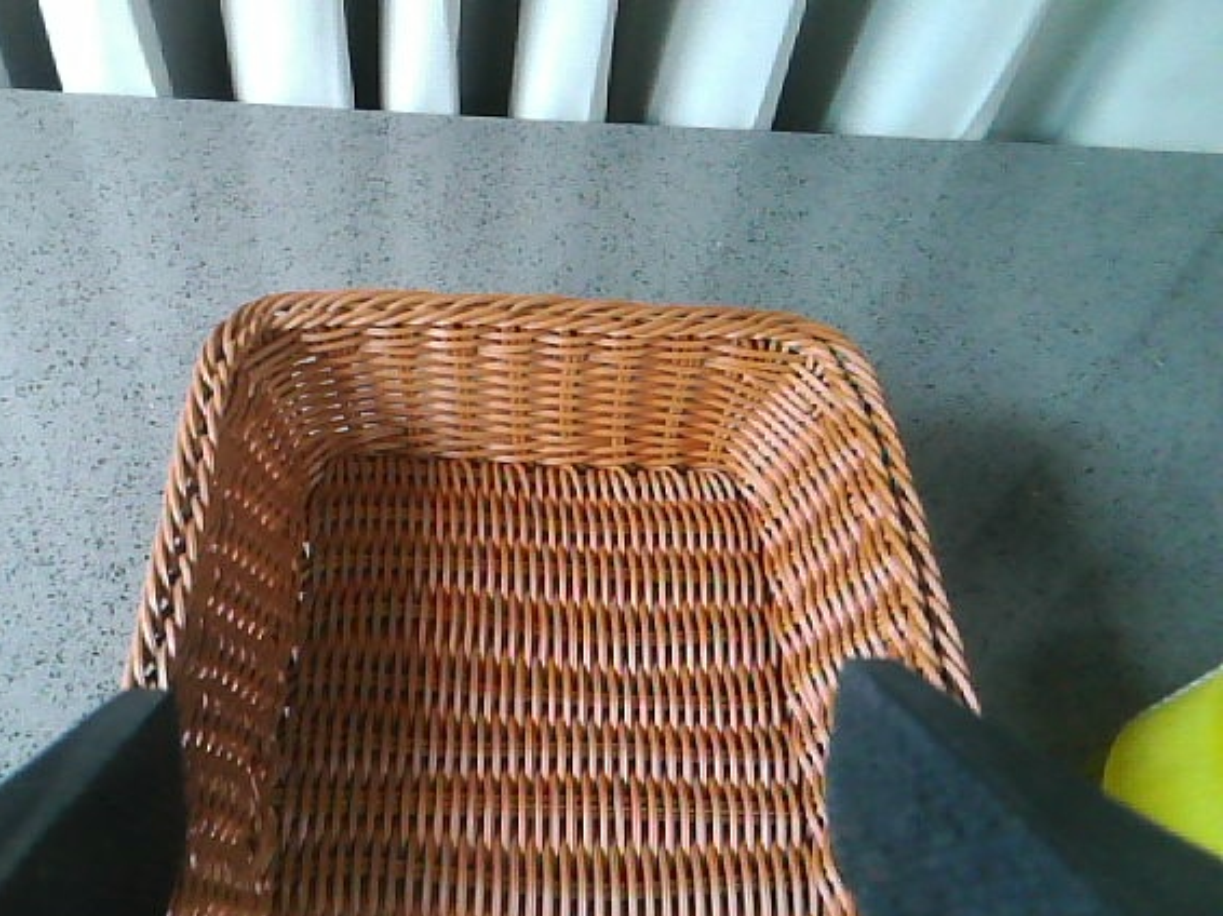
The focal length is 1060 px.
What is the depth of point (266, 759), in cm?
33.2
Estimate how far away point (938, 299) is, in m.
0.518
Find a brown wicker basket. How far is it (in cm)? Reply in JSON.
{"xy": [519, 577], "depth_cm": 38.5}
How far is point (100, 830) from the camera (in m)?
0.086
